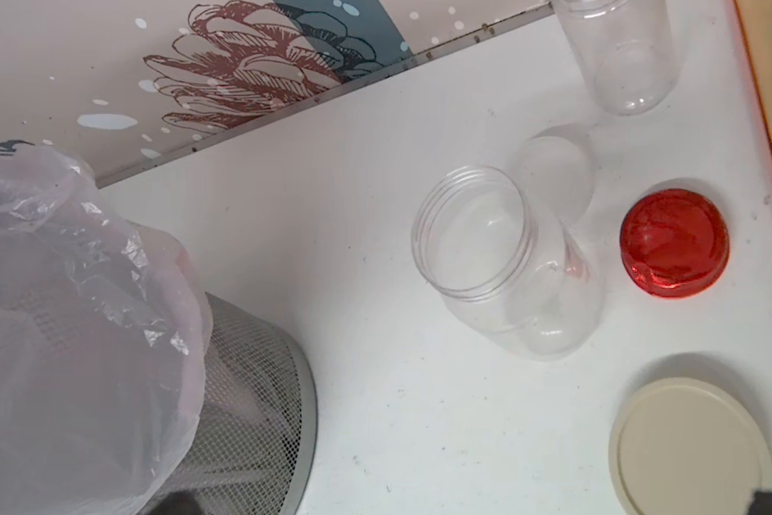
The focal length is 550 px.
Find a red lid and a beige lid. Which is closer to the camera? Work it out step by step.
Red lid: pixel (674, 241), depth ≈ 33.4 cm
Beige lid: pixel (690, 452), depth ≈ 28.6 cm
Depths: 28.6 < 33.4
Closer: beige lid
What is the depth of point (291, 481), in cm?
37.7
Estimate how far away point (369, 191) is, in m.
0.477
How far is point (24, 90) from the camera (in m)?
0.586
